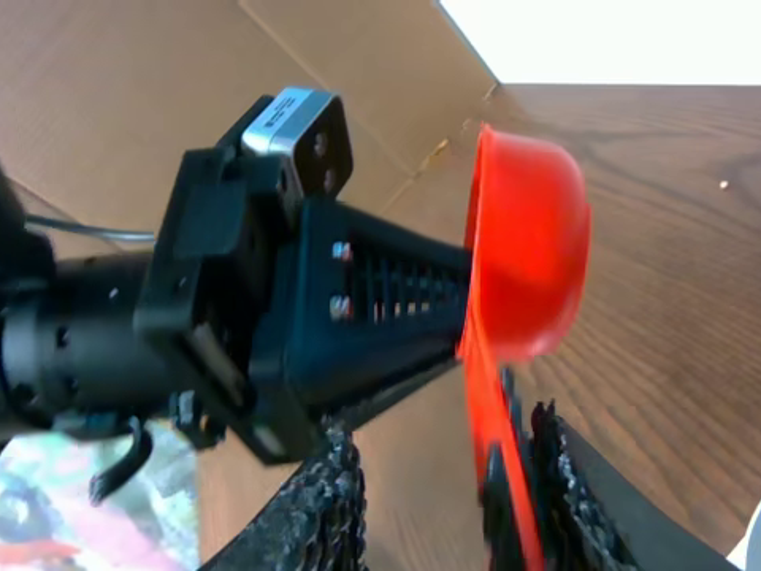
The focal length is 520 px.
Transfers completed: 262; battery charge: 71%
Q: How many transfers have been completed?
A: 262 transfers have been completed.
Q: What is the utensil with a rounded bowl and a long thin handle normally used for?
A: Scooping or measuring ingredients
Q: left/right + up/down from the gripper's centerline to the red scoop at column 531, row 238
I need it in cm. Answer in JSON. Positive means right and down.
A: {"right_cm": 2, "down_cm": -3}
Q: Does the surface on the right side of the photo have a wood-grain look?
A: Yes, it does
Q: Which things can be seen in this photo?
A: A red scoop, a black robot arm with a small camera mounted on it, dark textured gripper fingers, a wood-grain surface, brown cardboard-like panels and a blurry multicoloured patch.
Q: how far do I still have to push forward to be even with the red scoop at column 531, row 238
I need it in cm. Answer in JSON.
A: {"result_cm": 4}
